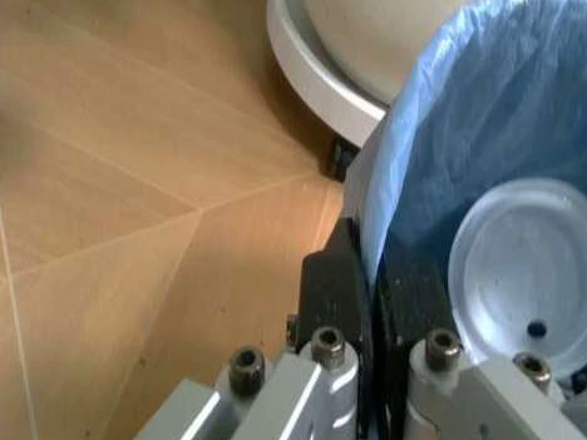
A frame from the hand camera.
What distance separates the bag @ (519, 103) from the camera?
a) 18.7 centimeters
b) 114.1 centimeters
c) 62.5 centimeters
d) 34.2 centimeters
a)
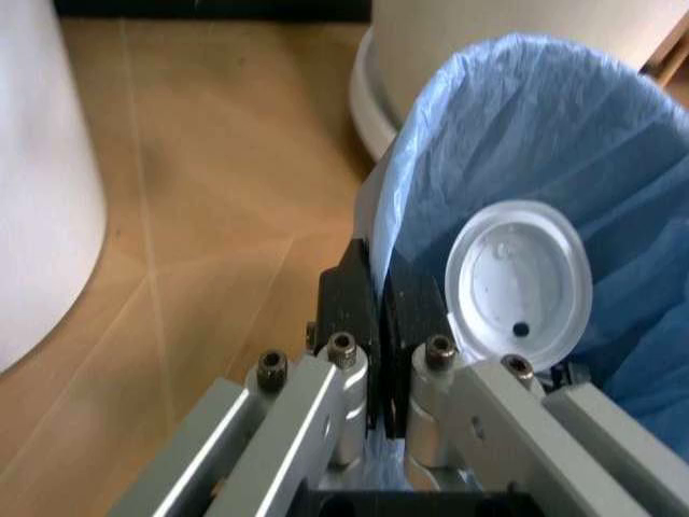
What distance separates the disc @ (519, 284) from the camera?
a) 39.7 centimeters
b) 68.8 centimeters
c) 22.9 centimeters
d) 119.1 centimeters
c)
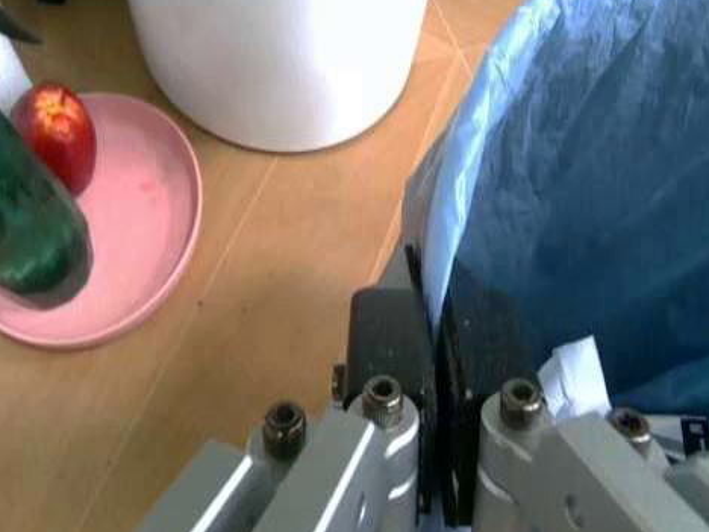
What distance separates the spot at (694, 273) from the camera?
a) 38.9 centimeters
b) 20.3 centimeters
b)
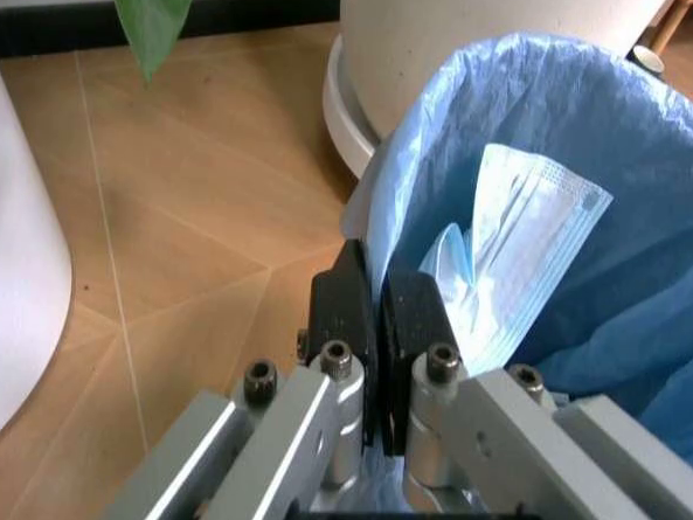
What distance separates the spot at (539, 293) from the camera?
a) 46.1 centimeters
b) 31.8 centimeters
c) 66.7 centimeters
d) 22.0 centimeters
d)
